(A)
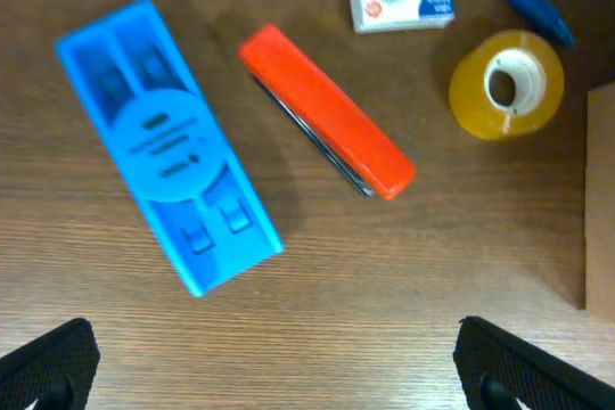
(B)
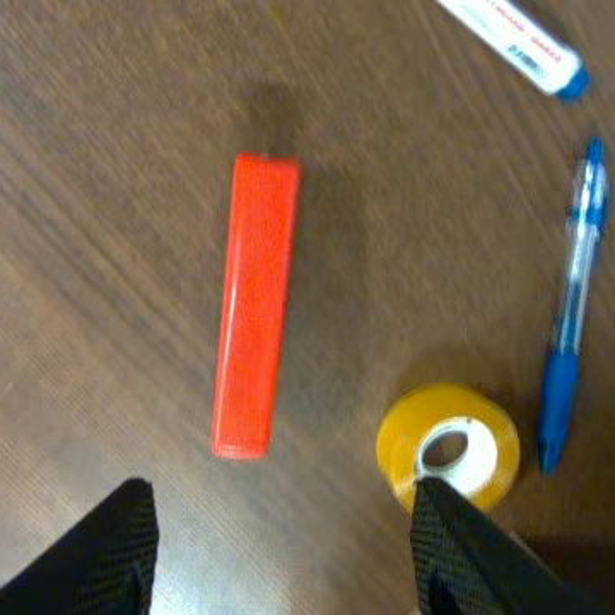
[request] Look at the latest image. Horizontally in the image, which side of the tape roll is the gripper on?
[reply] left
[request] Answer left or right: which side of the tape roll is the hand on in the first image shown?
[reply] left
